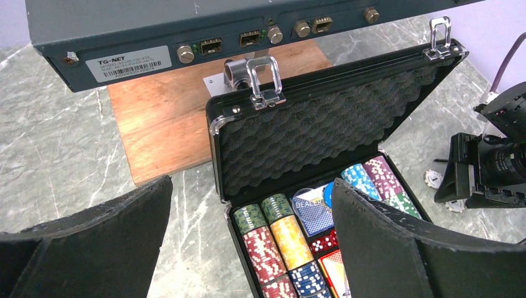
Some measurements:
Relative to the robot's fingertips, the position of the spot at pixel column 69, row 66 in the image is higher.
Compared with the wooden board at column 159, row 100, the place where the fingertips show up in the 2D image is lower.
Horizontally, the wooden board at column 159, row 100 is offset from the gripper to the left.
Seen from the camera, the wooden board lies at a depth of 0.49 m.
